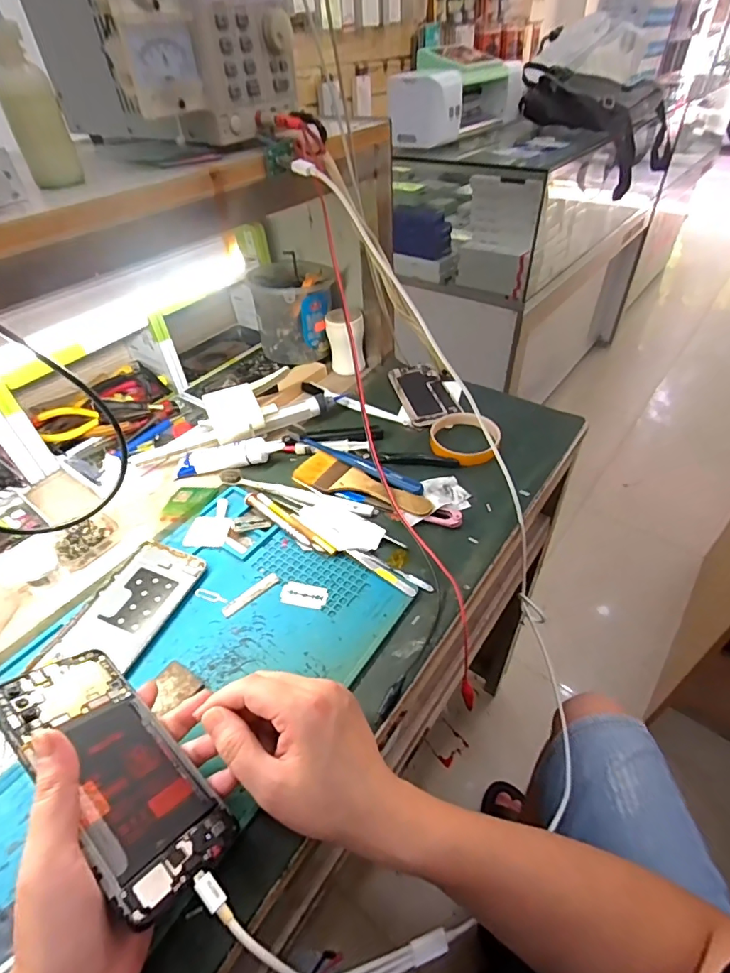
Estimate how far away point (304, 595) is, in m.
0.434
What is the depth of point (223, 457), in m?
0.556
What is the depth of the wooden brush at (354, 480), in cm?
52.4
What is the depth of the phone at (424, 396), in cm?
66.6
